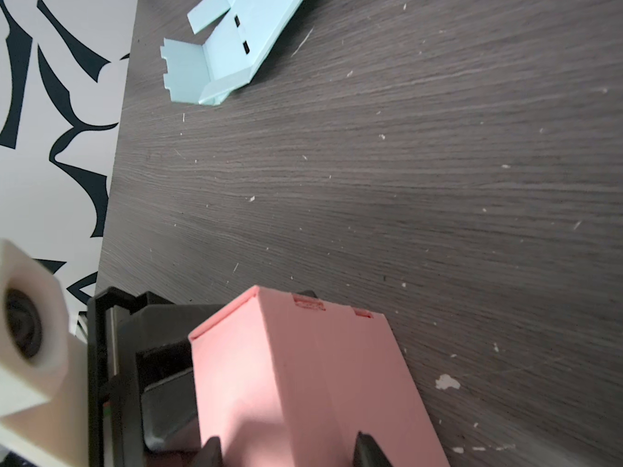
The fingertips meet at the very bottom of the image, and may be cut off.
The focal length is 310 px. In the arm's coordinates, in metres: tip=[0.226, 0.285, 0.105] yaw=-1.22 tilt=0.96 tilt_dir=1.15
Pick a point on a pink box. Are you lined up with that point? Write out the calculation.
Pink box: at (303, 375)
Spot straight below the gripper: (296, 450)
Offset right in the image ≈ 0.003 m
Offset up in the image ≈ 0.021 m
Image right, in the arm's axes = (cos(yaw), sin(yaw)) = (cos(-1.22), sin(-1.22)) = (0.344, -0.939)
Image up, in the arm's axes = (-sin(yaw), cos(yaw)) = (0.939, 0.344)
Move = offset right × image right + offset up × image up = 0.003 × (0.344, -0.939) + 0.021 × (0.939, 0.344) = (0.021, 0.004) m
Goal = tip + move = (0.226, 0.285) + (0.021, 0.004) = (0.247, 0.289) m
Distance to move = √(0.021² + 0.004²) = 0.021 m
Lined up (within 0.02 m)? 0.021 ≥ 0.02, so no
